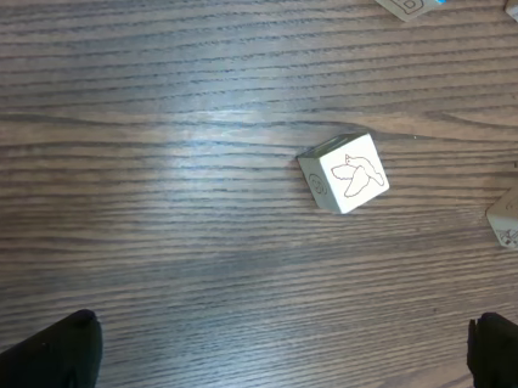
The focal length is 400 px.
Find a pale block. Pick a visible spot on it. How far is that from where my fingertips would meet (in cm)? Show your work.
Where the fingertips would meet: pixel (278, 333), depth ~ 9.5 cm
Pale block: pixel (342, 166), depth ~ 18.7 cm
Ahead = object depth - fingertip depth = 18.7 - 9.5 = 9.2 cm
Right of the fingertips ~ 2.9 cm
Down from the fingertips ~ -4.7 cm
Straight-line distance = sqrt(ahead**2 + right**2 + down**2) = sqrt(9.2**2 + 2.9**2 + (-4.7)**2) = 10.7 cm
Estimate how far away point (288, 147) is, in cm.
21.0
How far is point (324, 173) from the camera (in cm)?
18.6
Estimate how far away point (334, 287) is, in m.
0.227
